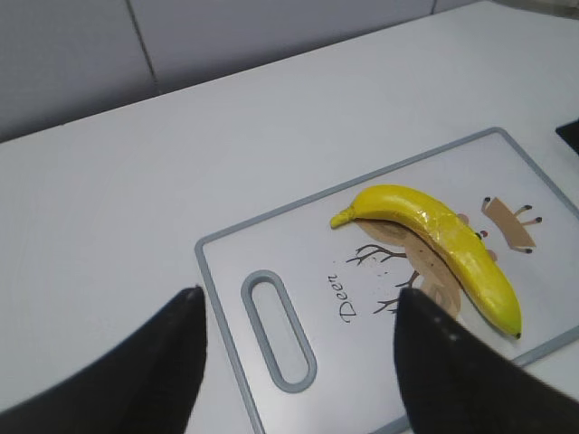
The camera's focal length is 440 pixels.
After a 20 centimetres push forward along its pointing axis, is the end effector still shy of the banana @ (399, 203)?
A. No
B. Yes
B.
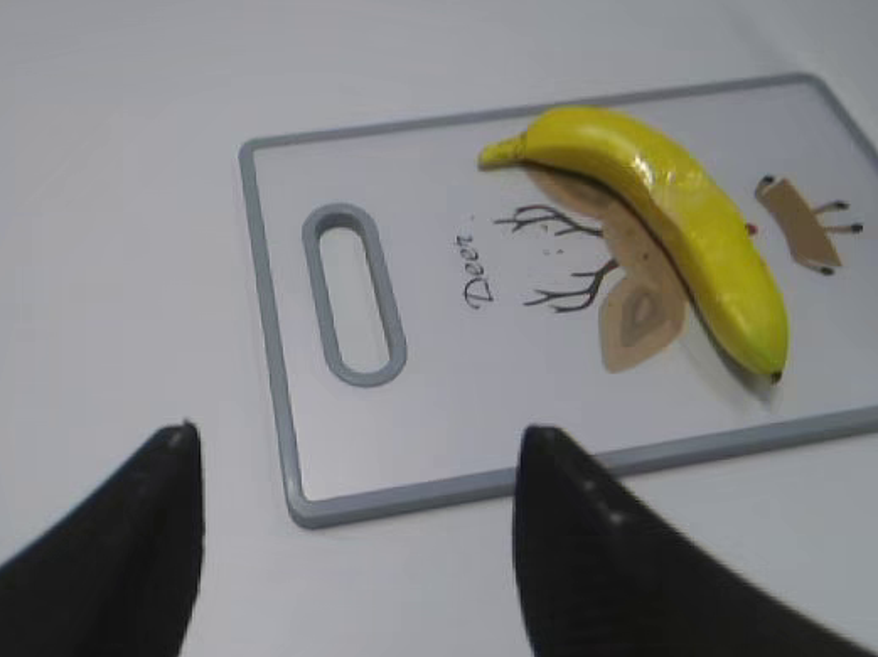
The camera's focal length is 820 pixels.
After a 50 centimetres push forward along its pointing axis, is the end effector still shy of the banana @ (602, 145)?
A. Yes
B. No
B.
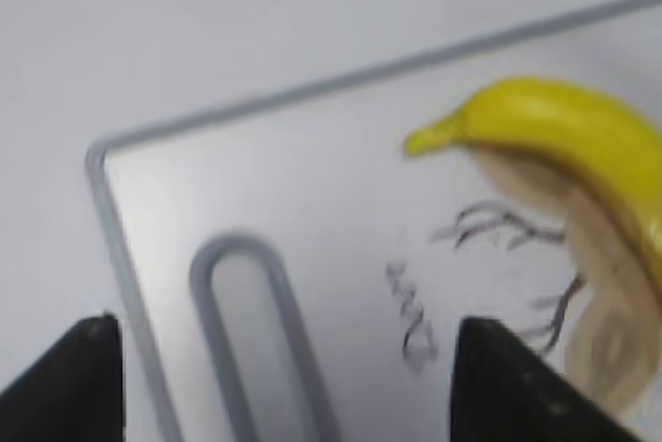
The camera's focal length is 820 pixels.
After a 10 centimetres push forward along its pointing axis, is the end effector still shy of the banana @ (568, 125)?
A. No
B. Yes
B.
